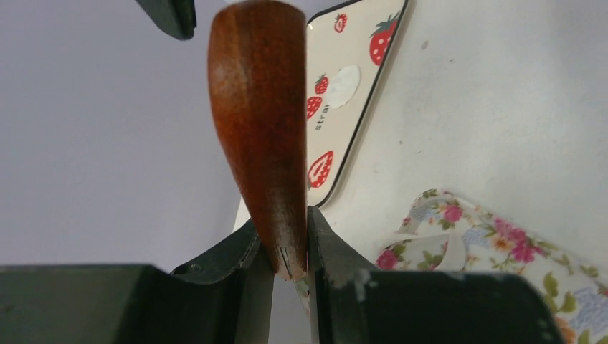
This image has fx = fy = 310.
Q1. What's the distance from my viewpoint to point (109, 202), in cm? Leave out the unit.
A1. 51.3

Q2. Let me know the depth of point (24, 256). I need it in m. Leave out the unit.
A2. 0.440

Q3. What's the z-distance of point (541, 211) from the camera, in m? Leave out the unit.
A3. 0.240

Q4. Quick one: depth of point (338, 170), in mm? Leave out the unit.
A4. 410

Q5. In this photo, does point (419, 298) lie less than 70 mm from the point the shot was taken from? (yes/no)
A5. yes

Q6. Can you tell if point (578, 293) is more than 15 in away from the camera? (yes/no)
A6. no

